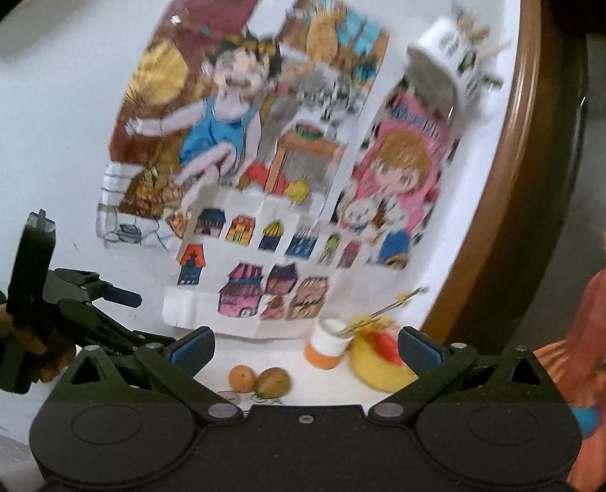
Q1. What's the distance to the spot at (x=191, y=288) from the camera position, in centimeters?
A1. 46 cm

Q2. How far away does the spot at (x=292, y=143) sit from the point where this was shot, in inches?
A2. 17 in

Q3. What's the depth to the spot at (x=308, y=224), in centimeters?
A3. 49 cm

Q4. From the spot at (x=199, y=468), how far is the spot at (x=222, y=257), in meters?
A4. 0.44 m

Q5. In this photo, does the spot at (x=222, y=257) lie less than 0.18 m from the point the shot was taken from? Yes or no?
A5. no

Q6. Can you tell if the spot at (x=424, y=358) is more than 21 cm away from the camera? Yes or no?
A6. no

